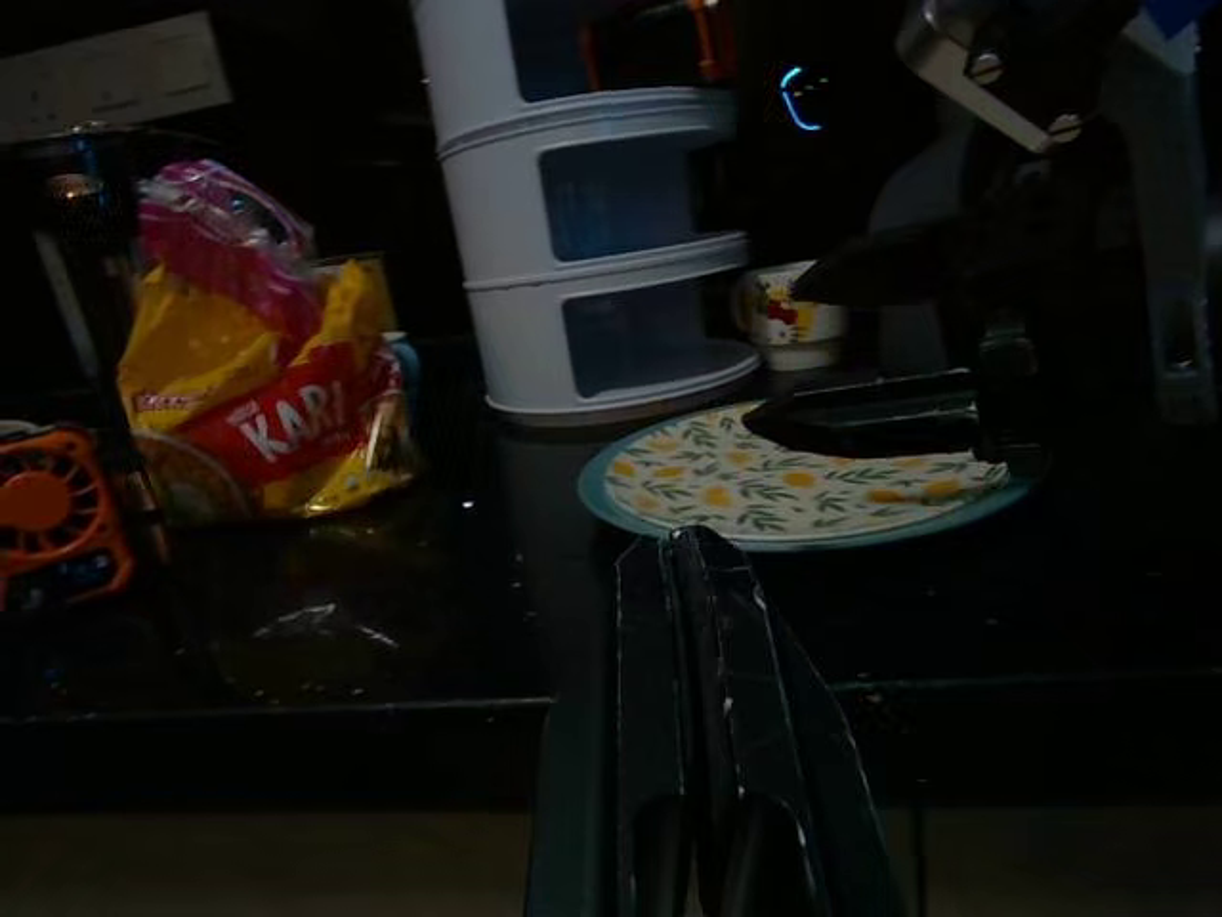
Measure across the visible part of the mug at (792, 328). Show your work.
Real size ≈ 8.6 cm
Endpoints: (784, 263), (798, 369)
Apparent size = √((798 - 784)² + (369 - 263)²) = 107 px
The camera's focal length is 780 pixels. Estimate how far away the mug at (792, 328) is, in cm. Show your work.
Distance = focal length × real size / apparent size = 780 × 8.6 / 107 = 62.7 cm
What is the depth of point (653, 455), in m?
0.43
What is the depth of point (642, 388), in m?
0.58
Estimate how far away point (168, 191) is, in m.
0.43
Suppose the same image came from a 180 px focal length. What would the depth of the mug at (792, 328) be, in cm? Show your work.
Distance = focal length × real size / apparent size = 180 × 8.6 / 107 = 14.5 cm
